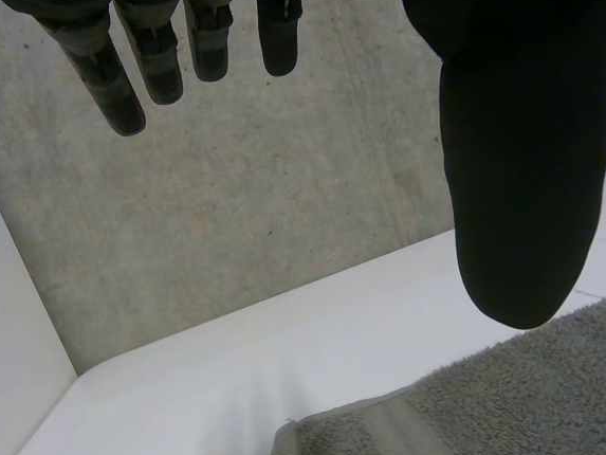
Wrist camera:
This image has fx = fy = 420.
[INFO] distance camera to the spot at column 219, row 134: 62.8 cm
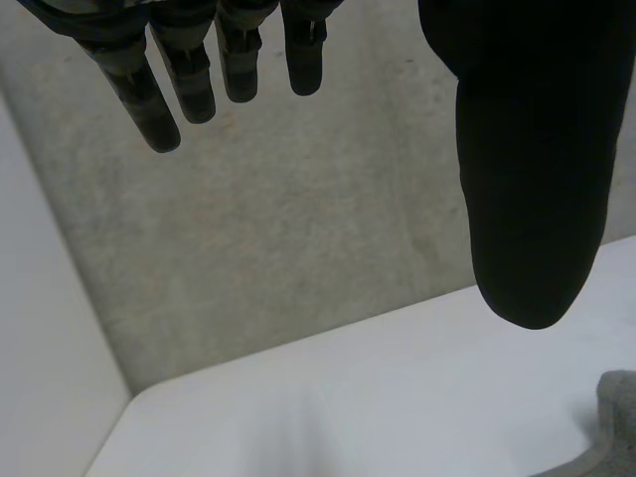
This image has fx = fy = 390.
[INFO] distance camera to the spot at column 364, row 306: 73.3 cm
